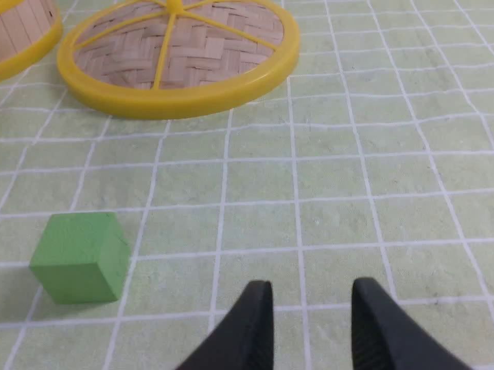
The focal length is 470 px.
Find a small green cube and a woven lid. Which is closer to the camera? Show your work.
Small green cube: pixel (79, 261), depth ≈ 23.0 cm
Woven lid: pixel (214, 50), depth ≈ 40.1 cm
Depths: 23.0 < 40.1
Closer: small green cube
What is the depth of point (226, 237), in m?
0.28
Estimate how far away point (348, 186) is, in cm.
31.3
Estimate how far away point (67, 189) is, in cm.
31.8
